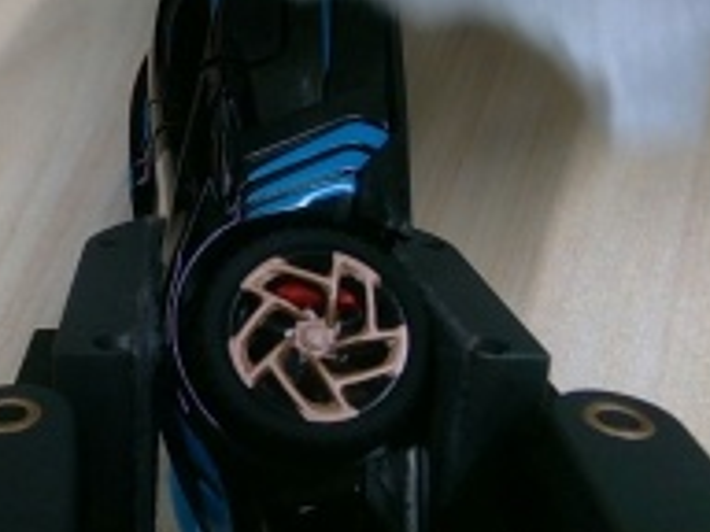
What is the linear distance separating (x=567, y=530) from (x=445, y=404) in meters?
0.015

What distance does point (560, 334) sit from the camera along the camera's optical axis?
151 mm

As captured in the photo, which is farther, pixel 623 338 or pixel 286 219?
pixel 623 338

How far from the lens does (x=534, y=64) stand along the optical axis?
177 mm

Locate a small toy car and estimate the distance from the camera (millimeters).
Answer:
(279, 120), 92 millimeters

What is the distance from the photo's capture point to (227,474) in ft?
0.256

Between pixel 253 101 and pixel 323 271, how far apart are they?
0.074ft

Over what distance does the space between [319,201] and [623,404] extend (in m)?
0.036

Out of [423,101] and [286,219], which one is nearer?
[286,219]

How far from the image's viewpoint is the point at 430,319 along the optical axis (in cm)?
8.5

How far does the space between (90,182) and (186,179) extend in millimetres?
68

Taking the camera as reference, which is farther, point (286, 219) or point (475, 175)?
point (475, 175)

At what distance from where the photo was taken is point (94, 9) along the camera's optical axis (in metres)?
0.172

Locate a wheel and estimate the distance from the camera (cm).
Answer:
(308, 338), 8.1 cm

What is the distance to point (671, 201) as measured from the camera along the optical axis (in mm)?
165

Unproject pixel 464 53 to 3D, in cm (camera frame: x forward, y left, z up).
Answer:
(17.7, -2.2, 4.5)

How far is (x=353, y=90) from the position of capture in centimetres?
9.3

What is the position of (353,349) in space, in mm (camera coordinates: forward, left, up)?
(81, 1, -8)

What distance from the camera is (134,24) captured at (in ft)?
0.561
